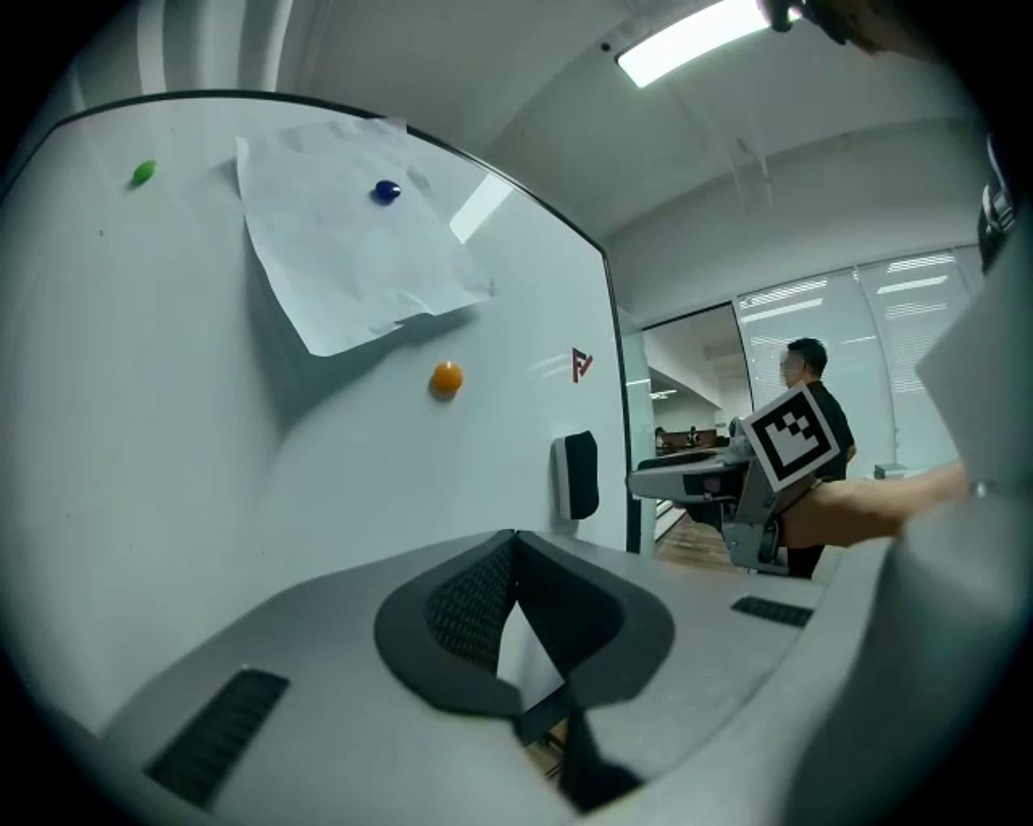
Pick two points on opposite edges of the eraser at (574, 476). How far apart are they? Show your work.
Real span ≈ 5.6 cm
Edge pixels: (554, 477), (596, 475)
Span in the image = √((596 − 554)² + (477 − 475)²) = 42 px
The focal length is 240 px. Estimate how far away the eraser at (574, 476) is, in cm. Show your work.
Distance = focal length × real span ÷ span in the image = 240 × 5.6 ÷ 42 = 32.0 cm
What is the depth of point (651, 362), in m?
2.427
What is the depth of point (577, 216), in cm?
218.0
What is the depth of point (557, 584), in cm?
7.6
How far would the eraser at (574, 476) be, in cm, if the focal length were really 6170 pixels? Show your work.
Distance = focal length × real span ÷ span in the image = 6170 × 5.6 ÷ 42 = 822.7 cm
